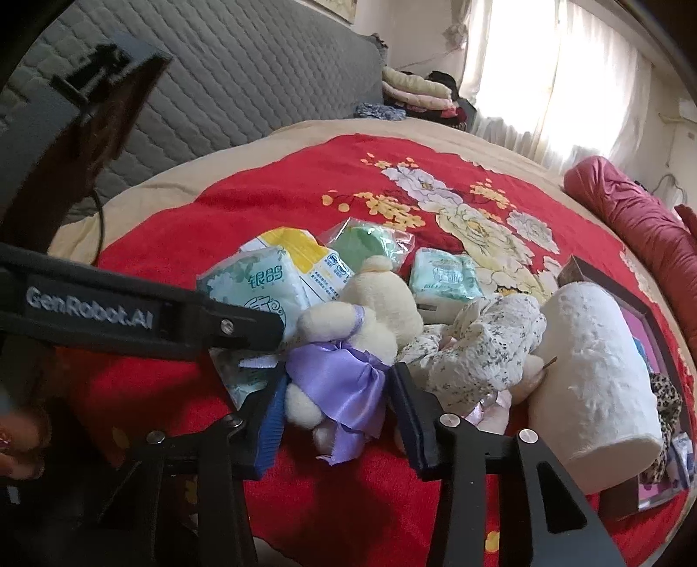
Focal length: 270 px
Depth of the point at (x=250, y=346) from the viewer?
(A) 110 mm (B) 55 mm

(A)

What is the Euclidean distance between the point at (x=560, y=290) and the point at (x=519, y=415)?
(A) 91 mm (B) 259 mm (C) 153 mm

(A)

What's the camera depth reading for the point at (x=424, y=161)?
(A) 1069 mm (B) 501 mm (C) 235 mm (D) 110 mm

(B)

